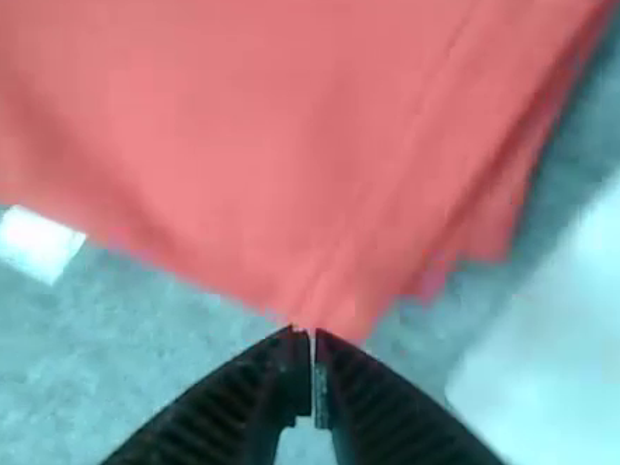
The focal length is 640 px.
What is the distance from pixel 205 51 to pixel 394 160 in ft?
0.165

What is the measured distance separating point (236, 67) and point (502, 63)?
6.0 cm

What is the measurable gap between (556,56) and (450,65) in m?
0.022

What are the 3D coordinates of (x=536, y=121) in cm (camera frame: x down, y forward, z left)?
(-2.5, 14.2, -5.1)

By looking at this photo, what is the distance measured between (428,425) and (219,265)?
0.086 metres

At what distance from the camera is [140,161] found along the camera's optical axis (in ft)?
0.538

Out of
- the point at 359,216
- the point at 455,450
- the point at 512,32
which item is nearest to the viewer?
the point at 455,450

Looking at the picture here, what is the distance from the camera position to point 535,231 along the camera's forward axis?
161mm

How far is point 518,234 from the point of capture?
16.2 cm

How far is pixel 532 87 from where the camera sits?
0.447 ft

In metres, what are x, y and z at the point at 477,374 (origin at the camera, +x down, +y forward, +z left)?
(0.033, 0.143, -0.038)

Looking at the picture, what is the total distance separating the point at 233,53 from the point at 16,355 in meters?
0.114

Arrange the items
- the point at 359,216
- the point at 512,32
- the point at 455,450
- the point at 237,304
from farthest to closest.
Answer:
the point at 237,304
the point at 359,216
the point at 512,32
the point at 455,450

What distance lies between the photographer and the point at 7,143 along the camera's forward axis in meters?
0.166

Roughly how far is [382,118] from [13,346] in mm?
129

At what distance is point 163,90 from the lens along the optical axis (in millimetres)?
156

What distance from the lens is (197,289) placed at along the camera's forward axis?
0.179m

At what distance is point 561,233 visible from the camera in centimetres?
16.0

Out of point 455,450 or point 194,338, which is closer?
point 455,450

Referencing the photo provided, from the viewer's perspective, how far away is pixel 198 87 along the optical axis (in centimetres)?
15.4

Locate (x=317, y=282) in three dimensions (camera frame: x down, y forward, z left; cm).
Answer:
(1.3, 16.4, -0.2)

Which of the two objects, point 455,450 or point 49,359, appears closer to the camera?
point 455,450

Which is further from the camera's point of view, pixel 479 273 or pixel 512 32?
pixel 479 273
